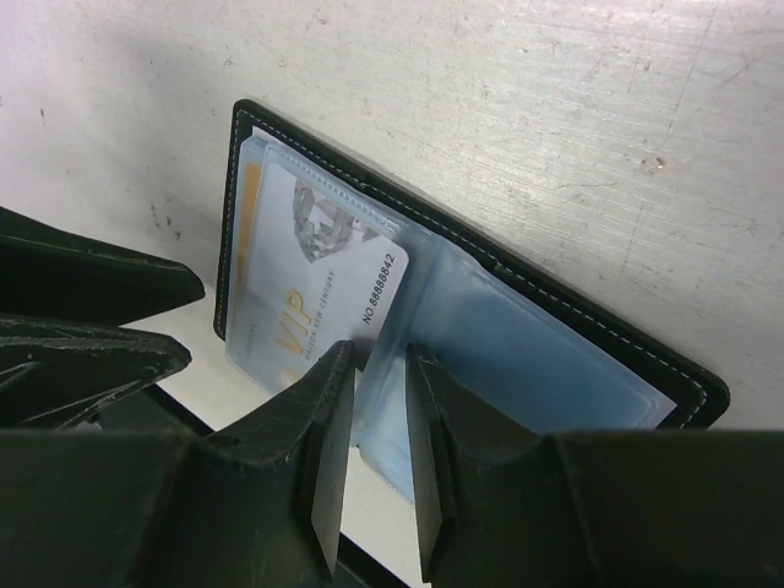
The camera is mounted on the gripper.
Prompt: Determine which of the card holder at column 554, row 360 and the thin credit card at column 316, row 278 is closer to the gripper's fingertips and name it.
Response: thin credit card

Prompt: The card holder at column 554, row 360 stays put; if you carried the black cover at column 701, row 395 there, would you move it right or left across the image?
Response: left

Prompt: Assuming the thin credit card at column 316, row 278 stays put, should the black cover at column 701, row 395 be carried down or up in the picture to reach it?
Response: up

